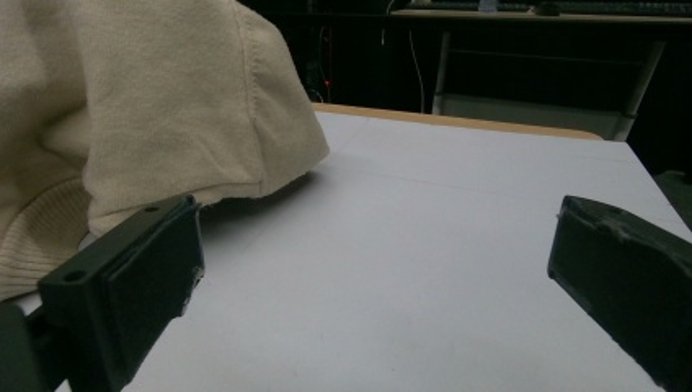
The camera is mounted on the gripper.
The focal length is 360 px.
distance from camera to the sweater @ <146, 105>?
Its depth is about 190 mm.
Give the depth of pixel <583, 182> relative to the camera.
About 305 mm from the camera.
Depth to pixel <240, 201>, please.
Looks like 285 mm.
